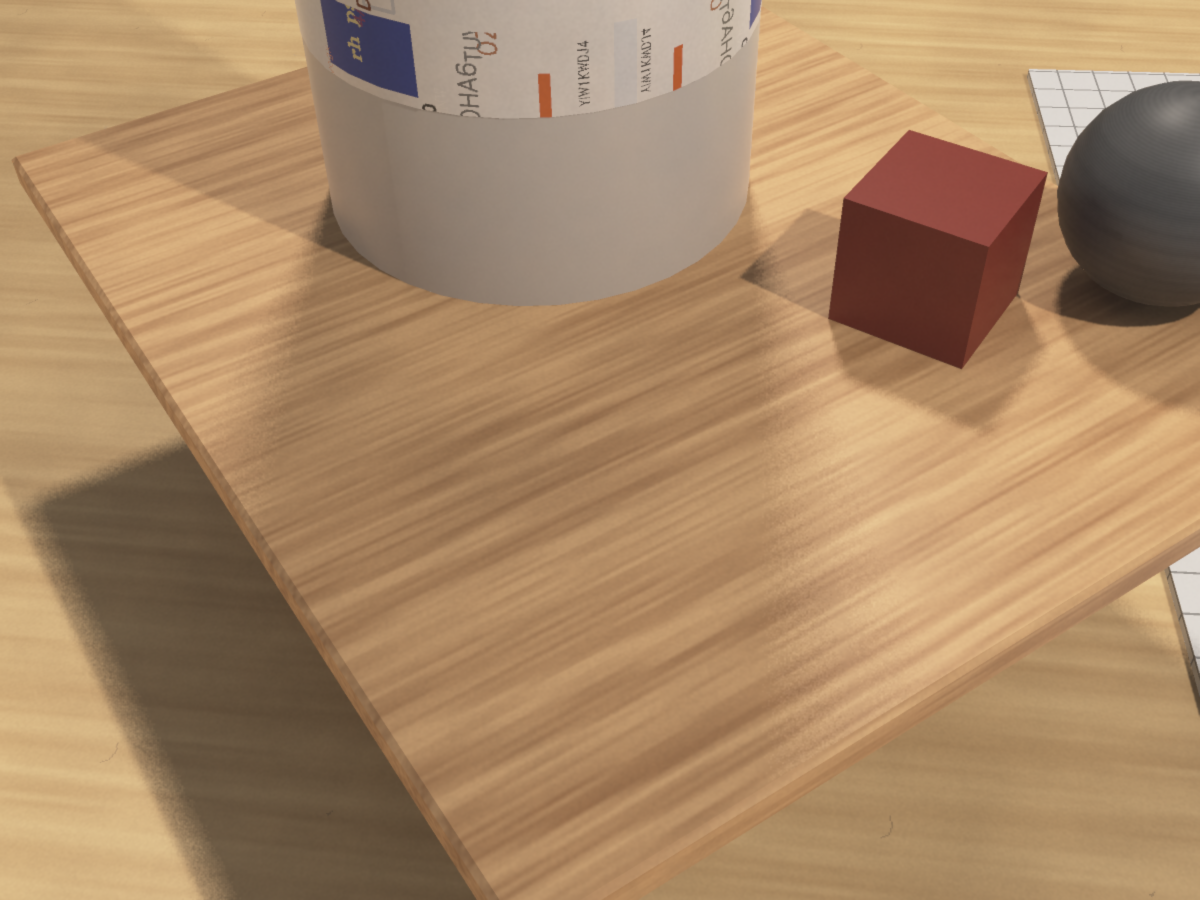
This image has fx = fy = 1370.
| the surface at <213, 179> depth value | 29.1cm |
| the cube seen at <934, 246> camera distance | 23.1cm |
| the surface at <533, 563> depth (from camera) | 21.2cm |
| camera-to-surface at <877, 323> distance | 24.8cm |
| the surface at <171, 445> vs the surface at <1118, 469> nearer | the surface at <1118, 469> |
| the surface at <1093, 638> camera range | 28.8cm |
| the surface at <830, 227> depth estimate | 27.5cm |
